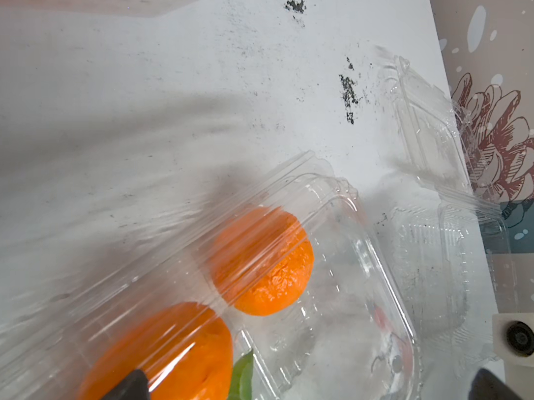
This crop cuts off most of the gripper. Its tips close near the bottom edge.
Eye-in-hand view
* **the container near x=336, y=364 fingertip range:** 19.2 centimetres
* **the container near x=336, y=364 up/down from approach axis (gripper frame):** Down 14.7 centimetres
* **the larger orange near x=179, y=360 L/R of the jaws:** Left
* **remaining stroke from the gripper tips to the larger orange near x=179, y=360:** 3.7 centimetres
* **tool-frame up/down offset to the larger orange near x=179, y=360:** Down 3.7 centimetres
